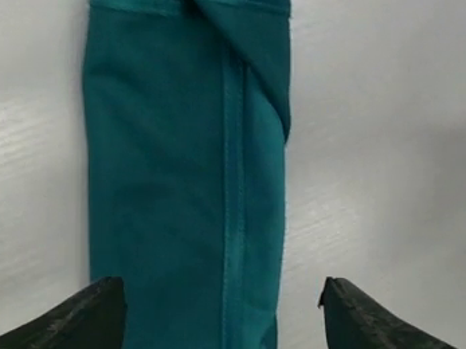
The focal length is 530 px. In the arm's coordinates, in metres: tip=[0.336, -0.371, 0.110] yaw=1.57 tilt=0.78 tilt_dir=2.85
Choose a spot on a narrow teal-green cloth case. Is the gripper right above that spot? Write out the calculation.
Narrow teal-green cloth case: at (188, 62)
Going straight down, the gripper lands at: (182, 244)
Offset right in the picture: about 0.005 m
Offset up in the picture: about 0.074 m
Picture right, in the arm's axes = (cos(yaw), sin(yaw)) = (cos(1.57), sin(1.57)) = (0.001, 1.000)
Picture up, in the arm's axes = (-sin(yaw), cos(yaw)) = (-1.000, 0.001)
Move = offset right * picture right + offset up * picture up = 0.005 * (0.001, 1.000) + 0.074 * (-1.000, 0.001) = (-0.074, 0.005) m
Target = tip + move = (0.336, -0.371) + (-0.074, 0.005) = (0.262, -0.366) m
Distance to move = sqrt((-0.074)^2 + 0.005^2) = 0.074 m
Lined up (within 0.02 m)? 0.074 >= 0.02, so no
